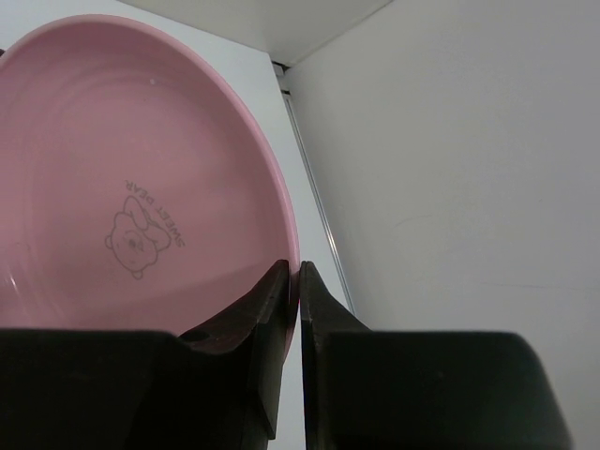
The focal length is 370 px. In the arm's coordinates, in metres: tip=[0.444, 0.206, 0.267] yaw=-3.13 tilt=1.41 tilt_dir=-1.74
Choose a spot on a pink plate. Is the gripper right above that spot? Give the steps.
Pink plate: pixel (146, 208)
Going straight down, the gripper lands at: (227, 289)
Offset right in the image ≈ -0.039 m
Offset up in the image ≈ 0.035 m
Image right, in the arm's axes = (cos(yaw), sin(yaw)) = (cos(-3.13), sin(-3.13)) = (-1.000, -0.012)
Image up, in the arm's axes = (-sin(yaw), cos(yaw)) = (0.012, -1.000)
Move = offset right × image right + offset up × image up = -0.039 × (-1.000, -0.012) + 0.035 × (0.012, -1.000) = (0.039, -0.035) m
Goal = tip + move = (0.444, 0.206) + (0.039, -0.035) = (0.483, 0.171) m
Distance to move = √(0.039² + (-0.035)²) = 0.052 m
Lined up (within 0.02 m)? 0.052 ≥ 0.02, so no
